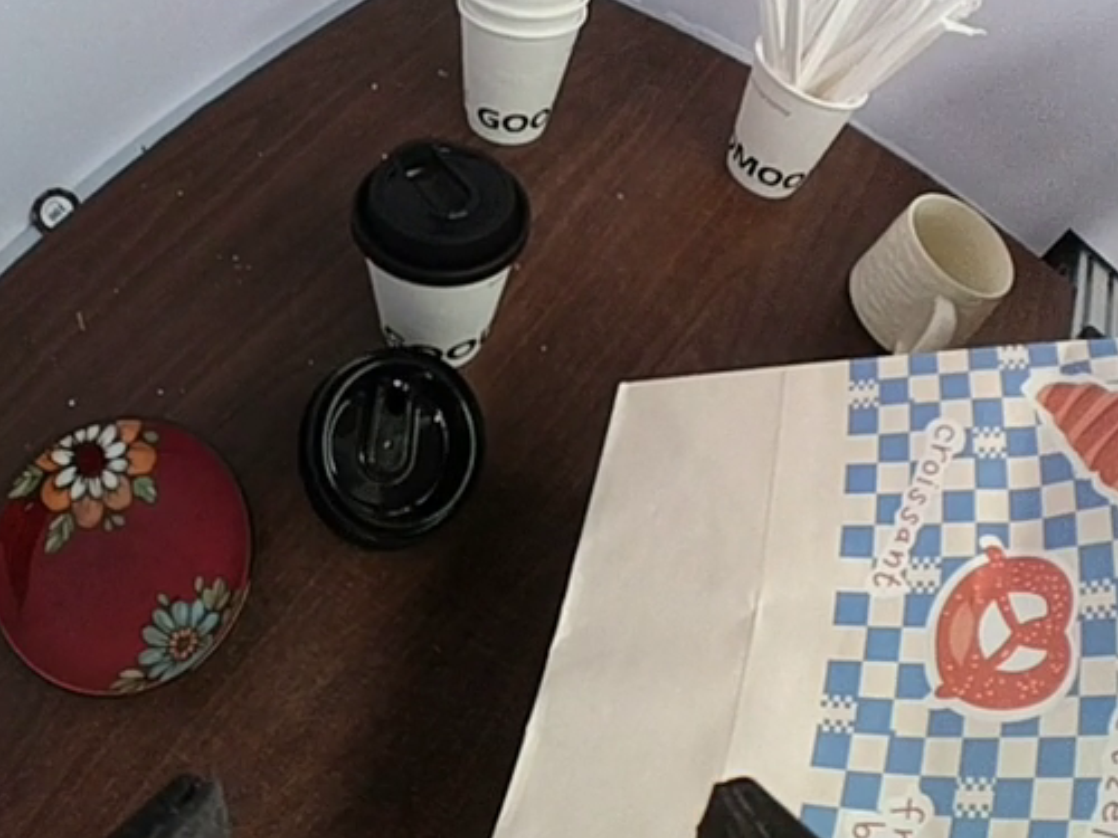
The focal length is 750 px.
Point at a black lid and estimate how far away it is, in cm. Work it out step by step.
Position in the image: (390, 434)
Endpoints: (391, 351), (391, 546)
Apparent span = 546 - 351 = 195 px
Actual span: about 9.3 cm
Depth = focal length * actual span / apparent span = 750 * 9.3 / 195 = 35.8 cm
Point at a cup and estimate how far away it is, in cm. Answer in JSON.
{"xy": [938, 271], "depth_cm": 40.5}
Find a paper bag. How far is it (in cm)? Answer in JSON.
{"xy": [857, 591], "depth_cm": 20.8}
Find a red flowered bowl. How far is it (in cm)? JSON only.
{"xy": [121, 528], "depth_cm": 38.7}
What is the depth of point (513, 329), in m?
0.464
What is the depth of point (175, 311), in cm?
45.9
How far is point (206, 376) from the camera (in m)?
0.439
